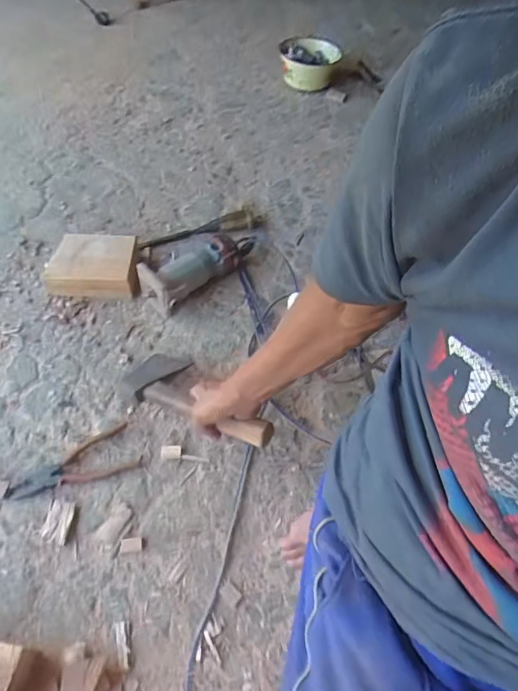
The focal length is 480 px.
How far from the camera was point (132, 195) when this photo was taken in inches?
44.60

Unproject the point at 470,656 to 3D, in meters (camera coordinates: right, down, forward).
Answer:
(0.152, 0.224, 0.343)

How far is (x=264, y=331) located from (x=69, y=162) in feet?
2.22

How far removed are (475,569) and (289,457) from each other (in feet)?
1.58

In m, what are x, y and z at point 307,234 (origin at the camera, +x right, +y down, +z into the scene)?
(0.110, -0.254, 1.088)

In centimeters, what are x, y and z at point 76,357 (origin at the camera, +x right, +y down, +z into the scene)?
(-33.9, 2.3, 88.2)

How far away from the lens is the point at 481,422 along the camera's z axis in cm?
26.0

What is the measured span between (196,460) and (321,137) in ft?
3.18

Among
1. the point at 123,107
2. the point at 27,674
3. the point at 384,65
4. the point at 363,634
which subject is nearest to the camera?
the point at 363,634

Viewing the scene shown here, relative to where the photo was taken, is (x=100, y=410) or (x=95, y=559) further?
(x=100, y=410)

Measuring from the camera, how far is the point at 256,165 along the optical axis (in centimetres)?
123.7

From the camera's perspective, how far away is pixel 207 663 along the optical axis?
630 millimetres

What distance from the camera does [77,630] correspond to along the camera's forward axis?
647 millimetres

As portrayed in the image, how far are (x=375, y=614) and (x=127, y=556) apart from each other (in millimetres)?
421

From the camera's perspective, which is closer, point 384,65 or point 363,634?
point 363,634

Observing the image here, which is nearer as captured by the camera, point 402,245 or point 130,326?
point 402,245

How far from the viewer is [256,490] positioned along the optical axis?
768mm

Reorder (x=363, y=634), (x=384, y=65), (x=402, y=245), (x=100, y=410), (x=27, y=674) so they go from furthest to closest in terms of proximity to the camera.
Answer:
(x=384, y=65) → (x=100, y=410) → (x=27, y=674) → (x=363, y=634) → (x=402, y=245)

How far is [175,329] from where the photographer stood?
922 mm

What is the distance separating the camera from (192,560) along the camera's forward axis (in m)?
0.70

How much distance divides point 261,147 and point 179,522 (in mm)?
976

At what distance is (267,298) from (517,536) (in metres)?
0.73

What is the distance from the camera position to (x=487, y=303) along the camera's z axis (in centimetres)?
22.1
